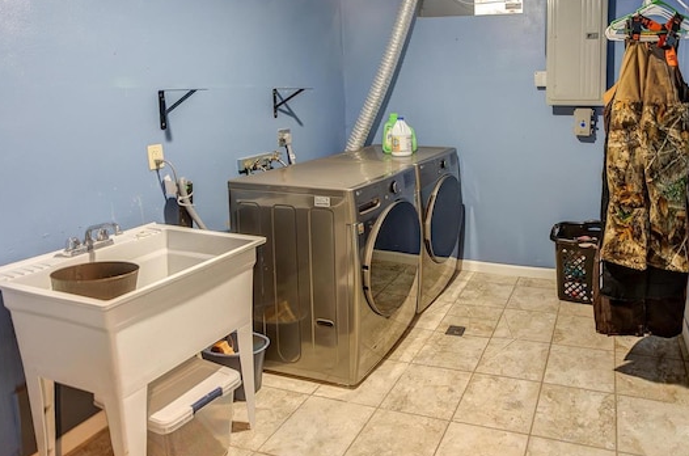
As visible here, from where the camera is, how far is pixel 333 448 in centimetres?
226

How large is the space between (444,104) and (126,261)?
8.20ft

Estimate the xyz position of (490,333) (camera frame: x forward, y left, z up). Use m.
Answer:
(3.23, -0.77, -0.56)

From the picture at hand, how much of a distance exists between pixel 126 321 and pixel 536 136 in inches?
117

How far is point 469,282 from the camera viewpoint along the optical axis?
4.02m

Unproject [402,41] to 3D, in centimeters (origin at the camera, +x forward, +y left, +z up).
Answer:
(385, -37, 119)

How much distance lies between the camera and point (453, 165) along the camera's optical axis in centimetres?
391

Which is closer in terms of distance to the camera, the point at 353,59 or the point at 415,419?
the point at 415,419

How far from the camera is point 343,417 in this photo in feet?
8.10

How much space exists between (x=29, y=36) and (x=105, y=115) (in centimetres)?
40

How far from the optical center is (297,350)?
2735 mm

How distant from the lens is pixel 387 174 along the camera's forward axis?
9.15ft

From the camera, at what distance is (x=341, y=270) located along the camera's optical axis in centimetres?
253

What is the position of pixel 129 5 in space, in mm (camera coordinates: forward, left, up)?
(2372, 848, 874)

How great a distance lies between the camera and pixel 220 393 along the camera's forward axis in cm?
205

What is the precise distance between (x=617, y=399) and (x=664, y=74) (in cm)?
130

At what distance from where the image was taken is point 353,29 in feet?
13.5

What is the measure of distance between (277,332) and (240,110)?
114cm

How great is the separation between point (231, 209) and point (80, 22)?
3.19 feet

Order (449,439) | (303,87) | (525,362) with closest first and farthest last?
(449,439)
(525,362)
(303,87)

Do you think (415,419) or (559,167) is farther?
(559,167)

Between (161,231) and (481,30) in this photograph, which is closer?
(161,231)

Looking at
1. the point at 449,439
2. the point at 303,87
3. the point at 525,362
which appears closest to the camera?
the point at 449,439
